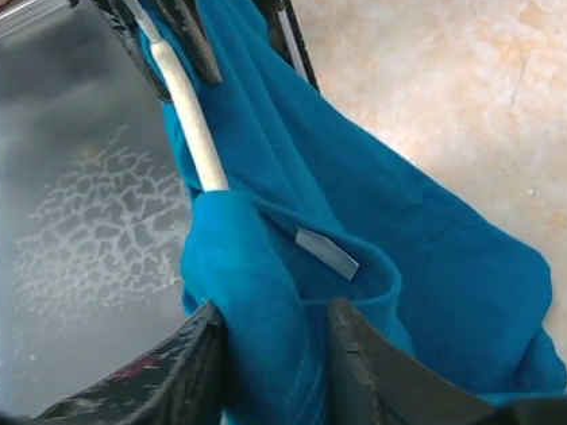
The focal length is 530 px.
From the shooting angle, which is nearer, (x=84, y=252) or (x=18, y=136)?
(x=84, y=252)

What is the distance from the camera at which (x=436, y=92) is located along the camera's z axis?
0.576 m

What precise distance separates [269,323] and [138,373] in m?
0.045

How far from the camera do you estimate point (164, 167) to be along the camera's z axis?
0.657 meters

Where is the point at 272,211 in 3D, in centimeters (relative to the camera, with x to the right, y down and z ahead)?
(-0.3, 0.0, 16.6)

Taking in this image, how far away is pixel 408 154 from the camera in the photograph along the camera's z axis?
0.564 meters

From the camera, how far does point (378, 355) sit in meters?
0.092

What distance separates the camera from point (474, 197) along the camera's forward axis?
0.527 meters

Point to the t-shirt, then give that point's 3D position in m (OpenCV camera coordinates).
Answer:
(266, 301), at (-0.004, 0.021, 0.127)

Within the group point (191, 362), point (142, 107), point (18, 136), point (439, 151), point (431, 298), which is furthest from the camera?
point (18, 136)

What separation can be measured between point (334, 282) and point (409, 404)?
0.110 metres

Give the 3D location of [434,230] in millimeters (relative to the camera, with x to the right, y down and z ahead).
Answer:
(135, 16, 471)

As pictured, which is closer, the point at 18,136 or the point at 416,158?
the point at 416,158

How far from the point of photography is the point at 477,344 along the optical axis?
0.452m

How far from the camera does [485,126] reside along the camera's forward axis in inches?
21.52

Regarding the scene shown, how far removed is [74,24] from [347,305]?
31.82 inches

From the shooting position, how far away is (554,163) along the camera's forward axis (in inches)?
20.14

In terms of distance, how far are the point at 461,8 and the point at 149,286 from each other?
47.7 centimetres

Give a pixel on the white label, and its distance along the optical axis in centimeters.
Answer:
[327, 251], 17.6 centimeters
